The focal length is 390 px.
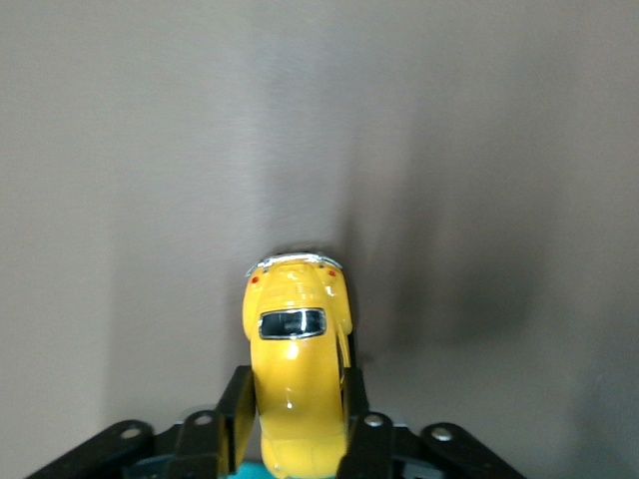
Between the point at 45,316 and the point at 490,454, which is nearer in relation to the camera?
the point at 490,454

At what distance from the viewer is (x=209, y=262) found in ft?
0.598

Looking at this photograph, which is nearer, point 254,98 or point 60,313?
point 254,98

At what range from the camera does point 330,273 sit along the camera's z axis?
163mm

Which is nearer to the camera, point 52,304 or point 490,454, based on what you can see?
point 490,454

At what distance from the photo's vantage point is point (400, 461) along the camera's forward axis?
0.105 m

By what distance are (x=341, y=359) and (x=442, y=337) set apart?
0.057 m

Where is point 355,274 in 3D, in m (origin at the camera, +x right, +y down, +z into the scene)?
(0.015, 0.014, 0.181)

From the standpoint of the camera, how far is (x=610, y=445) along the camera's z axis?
0.190 metres

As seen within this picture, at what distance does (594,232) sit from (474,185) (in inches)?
2.30

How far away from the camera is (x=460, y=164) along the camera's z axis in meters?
0.170

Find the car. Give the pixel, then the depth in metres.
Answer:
[297, 379], 0.146 metres

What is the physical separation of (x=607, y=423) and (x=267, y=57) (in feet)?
0.772

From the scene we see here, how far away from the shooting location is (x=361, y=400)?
0.132 meters

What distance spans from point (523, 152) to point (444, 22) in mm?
65

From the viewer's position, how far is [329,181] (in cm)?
17.3

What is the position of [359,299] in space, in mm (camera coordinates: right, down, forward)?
(18, 26, 183)

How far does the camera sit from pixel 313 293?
0.153 meters
